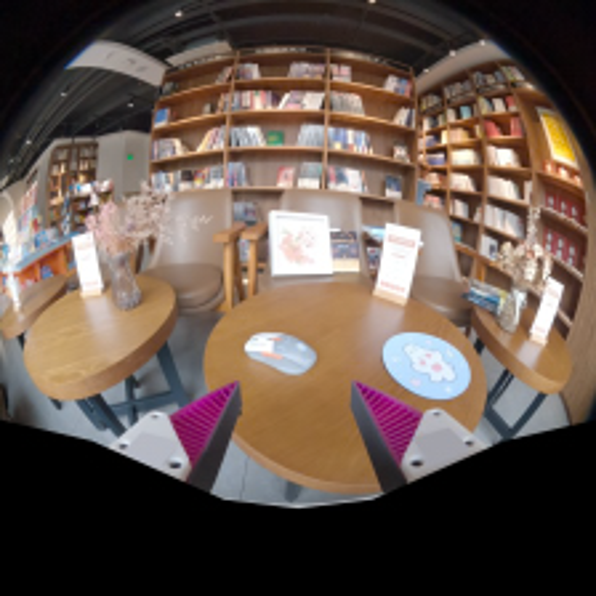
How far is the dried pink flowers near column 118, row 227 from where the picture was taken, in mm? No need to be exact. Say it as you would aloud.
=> three hundred ninety-five millimetres
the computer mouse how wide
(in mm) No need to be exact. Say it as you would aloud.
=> fifty-nine millimetres
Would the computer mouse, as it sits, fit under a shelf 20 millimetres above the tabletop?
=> no
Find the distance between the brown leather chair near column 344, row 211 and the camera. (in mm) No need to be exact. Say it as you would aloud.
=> one thousand one hundred sixty-four millimetres
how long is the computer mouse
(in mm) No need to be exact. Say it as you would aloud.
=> one hundred seven millimetres
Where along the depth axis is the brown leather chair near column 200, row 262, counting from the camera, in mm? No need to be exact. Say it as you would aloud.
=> one thousand one hundred sixty-three millimetres
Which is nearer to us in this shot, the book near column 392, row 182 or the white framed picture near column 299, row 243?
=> the white framed picture
